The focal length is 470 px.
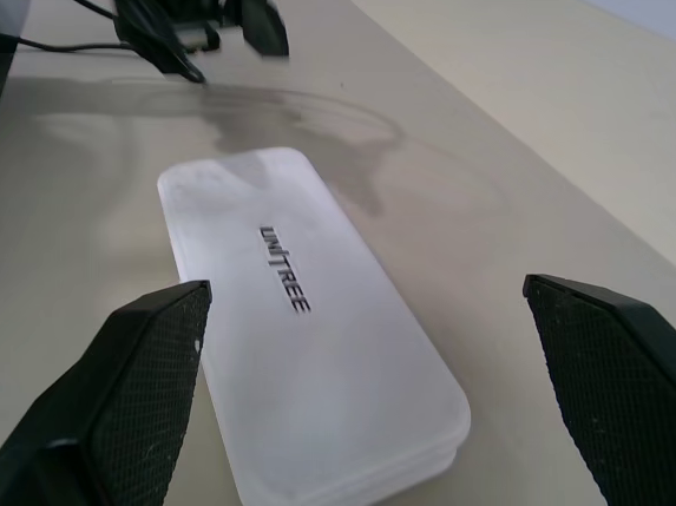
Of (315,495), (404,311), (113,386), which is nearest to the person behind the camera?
(113,386)

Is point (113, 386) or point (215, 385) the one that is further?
point (215, 385)

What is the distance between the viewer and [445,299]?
0.230m

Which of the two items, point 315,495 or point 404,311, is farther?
point 404,311

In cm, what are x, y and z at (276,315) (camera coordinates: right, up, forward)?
(-2.7, -2.8, 20.8)

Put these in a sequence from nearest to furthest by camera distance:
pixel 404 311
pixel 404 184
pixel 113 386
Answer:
pixel 113 386 → pixel 404 311 → pixel 404 184

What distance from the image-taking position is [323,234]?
25.3cm

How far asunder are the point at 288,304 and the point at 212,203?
0.283ft

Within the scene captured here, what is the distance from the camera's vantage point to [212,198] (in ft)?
0.876

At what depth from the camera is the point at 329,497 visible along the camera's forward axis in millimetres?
155

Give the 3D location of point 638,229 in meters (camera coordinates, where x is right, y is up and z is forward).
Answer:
(0.192, 0.015, 0.298)

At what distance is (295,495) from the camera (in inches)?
6.08

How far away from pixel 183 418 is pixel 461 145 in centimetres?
32.0

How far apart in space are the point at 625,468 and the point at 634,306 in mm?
25

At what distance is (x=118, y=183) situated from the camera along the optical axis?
0.278 meters

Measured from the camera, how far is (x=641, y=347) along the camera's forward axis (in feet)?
0.218

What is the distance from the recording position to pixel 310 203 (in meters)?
0.271

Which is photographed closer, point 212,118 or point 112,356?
point 112,356

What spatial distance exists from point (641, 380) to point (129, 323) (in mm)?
75

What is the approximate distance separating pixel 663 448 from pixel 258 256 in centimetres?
19.5

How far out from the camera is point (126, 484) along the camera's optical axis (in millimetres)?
61

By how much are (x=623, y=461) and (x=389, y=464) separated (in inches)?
4.24

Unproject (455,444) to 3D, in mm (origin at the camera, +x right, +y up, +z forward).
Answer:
(43, -70, 169)
